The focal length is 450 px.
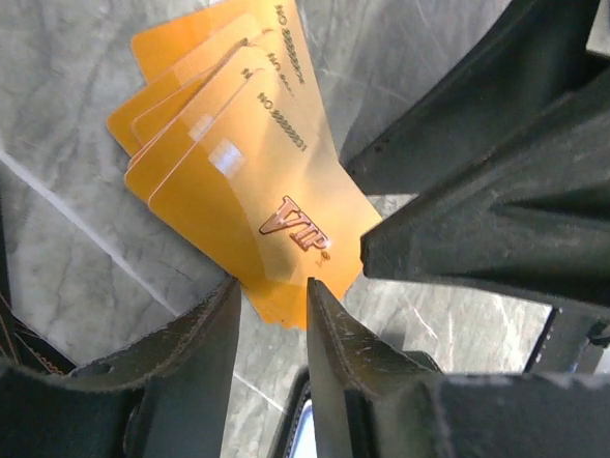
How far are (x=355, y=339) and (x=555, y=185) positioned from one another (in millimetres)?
60

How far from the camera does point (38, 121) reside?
107mm

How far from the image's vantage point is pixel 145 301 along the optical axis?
0.440 ft

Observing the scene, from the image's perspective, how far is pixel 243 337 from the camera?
16.0cm

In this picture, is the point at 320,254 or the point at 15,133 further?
the point at 320,254

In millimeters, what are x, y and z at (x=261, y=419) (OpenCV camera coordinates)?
(-17, 75, 175)

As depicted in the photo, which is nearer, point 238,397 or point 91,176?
point 91,176

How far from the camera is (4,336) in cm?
11.0

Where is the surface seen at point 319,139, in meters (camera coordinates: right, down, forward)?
(0.005, -0.031, 0.155)

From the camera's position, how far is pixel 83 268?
12.1cm

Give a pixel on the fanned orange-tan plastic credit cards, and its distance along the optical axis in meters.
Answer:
(265, 191), 0.144 meters

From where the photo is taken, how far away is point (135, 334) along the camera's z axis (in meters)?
0.14

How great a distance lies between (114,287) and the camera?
12.7 centimetres

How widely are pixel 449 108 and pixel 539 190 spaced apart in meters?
0.06

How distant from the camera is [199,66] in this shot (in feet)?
0.41

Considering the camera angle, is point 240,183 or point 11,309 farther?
point 240,183

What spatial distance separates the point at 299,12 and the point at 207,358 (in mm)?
109

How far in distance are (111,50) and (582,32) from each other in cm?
14.0
